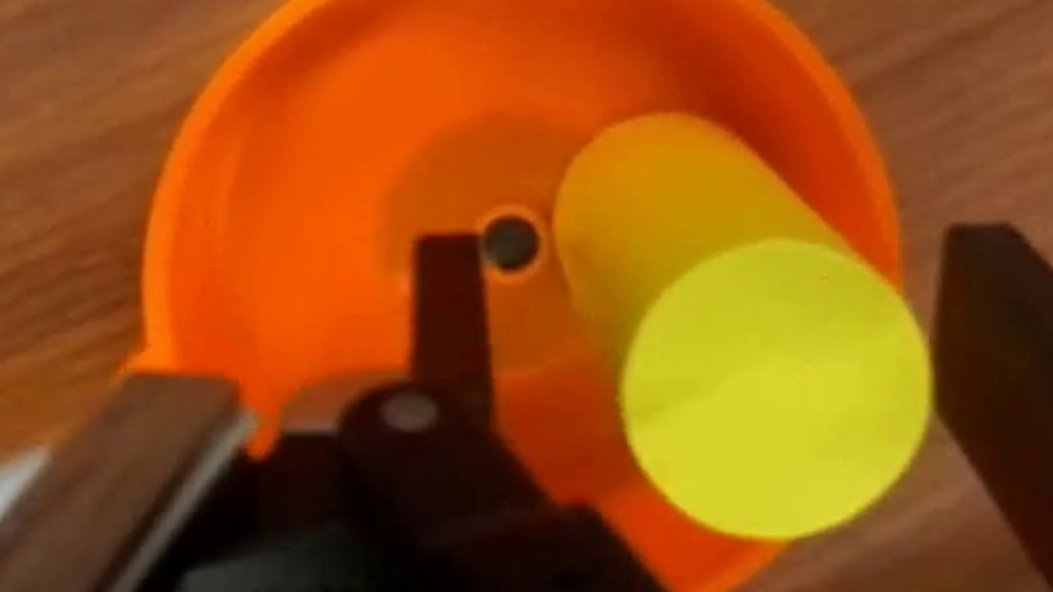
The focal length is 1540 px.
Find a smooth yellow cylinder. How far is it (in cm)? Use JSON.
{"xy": [754, 330], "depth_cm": 13.9}
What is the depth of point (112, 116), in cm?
20.6
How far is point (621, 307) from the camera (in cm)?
14.7
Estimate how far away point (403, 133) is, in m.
0.200
